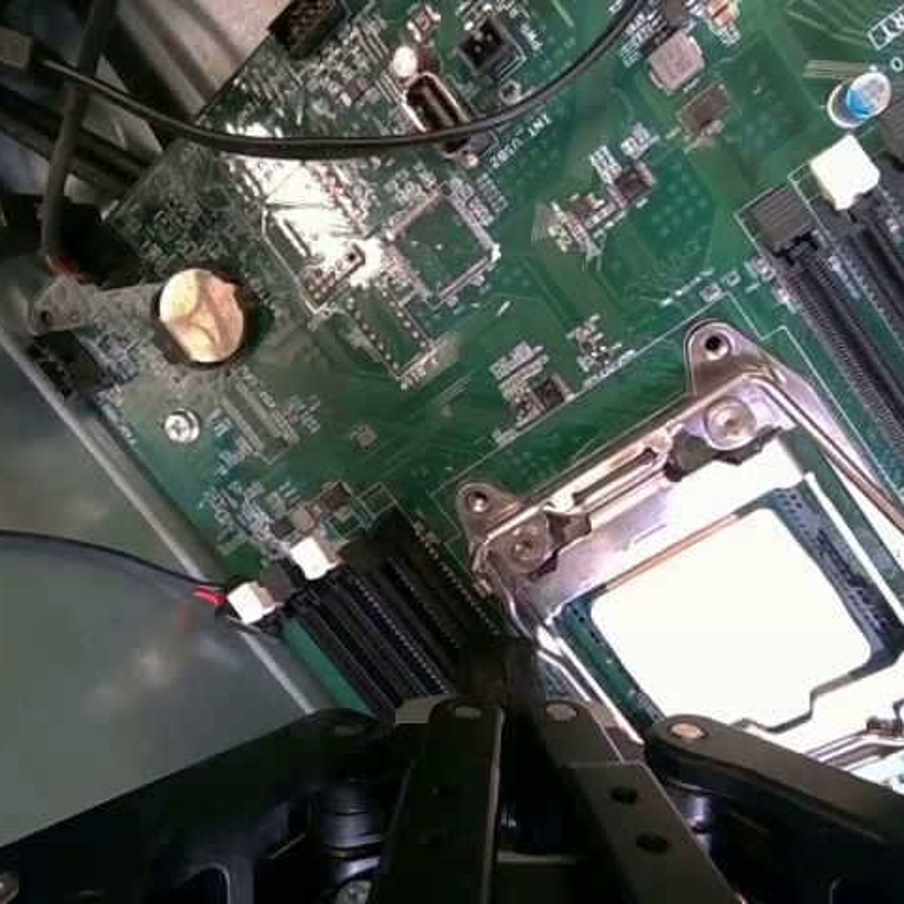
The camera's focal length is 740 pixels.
Side to side, the width of the coin battery is about 2.2 cm.
Along the camera's viewing axis, the cpu is 14.5 cm out.
